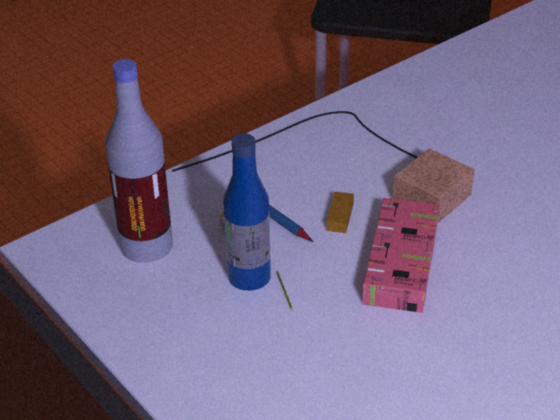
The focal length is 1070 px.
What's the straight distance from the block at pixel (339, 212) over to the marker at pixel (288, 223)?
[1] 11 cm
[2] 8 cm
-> [2]
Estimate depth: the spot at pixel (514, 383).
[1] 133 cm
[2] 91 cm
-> [1]
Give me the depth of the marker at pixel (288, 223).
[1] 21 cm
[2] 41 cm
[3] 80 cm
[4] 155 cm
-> [4]
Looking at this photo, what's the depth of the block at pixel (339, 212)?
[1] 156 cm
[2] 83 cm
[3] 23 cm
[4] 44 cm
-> [1]
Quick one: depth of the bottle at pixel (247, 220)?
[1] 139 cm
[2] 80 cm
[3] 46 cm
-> [1]
